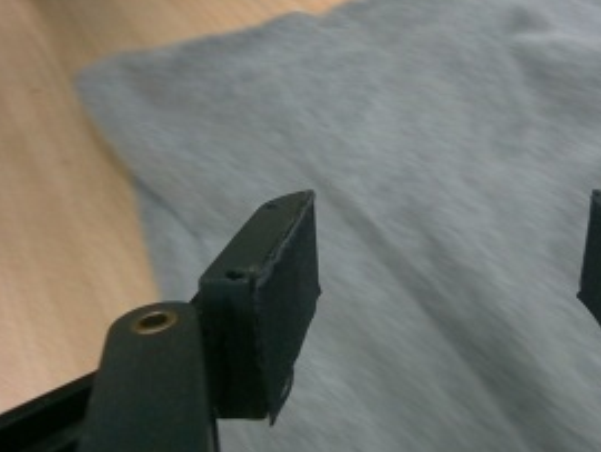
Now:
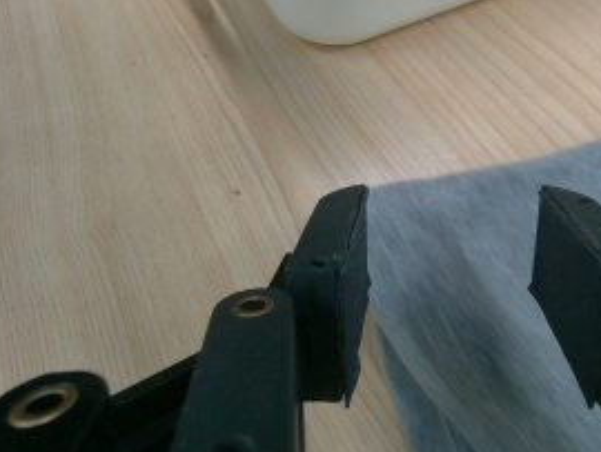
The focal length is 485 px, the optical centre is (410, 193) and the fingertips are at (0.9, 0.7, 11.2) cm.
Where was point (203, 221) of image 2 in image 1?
[9, 113]
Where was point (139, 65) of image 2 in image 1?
out of view
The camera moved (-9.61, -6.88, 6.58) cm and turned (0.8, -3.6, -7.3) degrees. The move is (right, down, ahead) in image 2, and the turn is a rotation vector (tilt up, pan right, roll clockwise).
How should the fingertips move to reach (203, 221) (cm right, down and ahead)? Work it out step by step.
Same point in image 1: (9, 113)
Lens distortion: small
Without the rotation = (9, 113) rotated by (-0.8, 3.6, 7.3) degrees = (71, 78)
Shift in y = 78 - 221 = -143 px
Pixels from centre = 78 - 193 = -115 px
Depth = (focal length · move down - pixels from centre · move ahead) / shift = (485 · (-6.88) - (-115) · 6.58) / (-143) = (-3336.8 - (-756.7)) / (-143) = -2580.1 / (-143) = 18.0 cm
Right of the camera = (x - centre x) · depth / focal length = (203 - 410) · 18.0 / 485 = -7.7 cm
Down from the camera = (y - centre y) · depth / focal length = (221 - 193) · 18.0 / 485 = 1.0 cm
From the fingertips = (right, down, depth) - fingertips = (-7.7, 1.0, 18.0) - (0.9, 0.7, 11.2) = (-8.6, 0.3, 6.8) cm
If I closed now, would that point be between the fingertips? no
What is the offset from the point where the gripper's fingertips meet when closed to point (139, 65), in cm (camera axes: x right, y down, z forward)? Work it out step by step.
Same point in image 1: out of view, so can't triangulate
Estimated depth ≈ 22.4 cm
Right of the camera = (x - centre x) · depth / focal length = (139 - 410) · 22.4 / 485 = -12.5 cm
Down from the camera = (y - centre y) · depth / focal length = (65 - 193) · 22.4 / 485 = -5.9 cm
From the fingertips = (right, down, depth) - fingertips = (-12.5, -5.9, 22.4) - (0.9, 0.7, 11.2) = (-13.4, -6.6, 11.2) cm
If I closed now, would that point be between the fingertips? no
